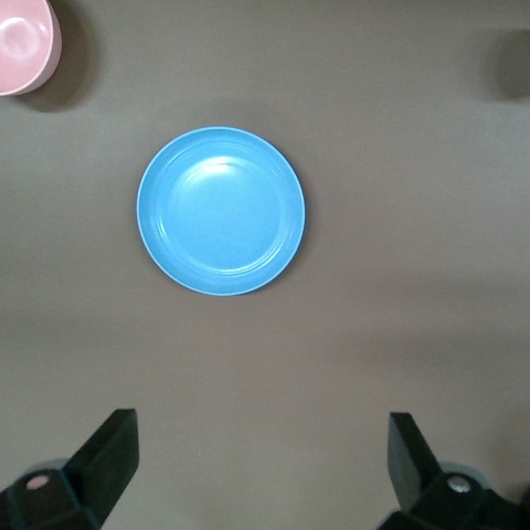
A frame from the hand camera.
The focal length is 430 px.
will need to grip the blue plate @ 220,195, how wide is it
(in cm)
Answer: It measures about 19.9 centimetres.
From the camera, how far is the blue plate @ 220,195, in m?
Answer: Its depth is about 0.519 metres.
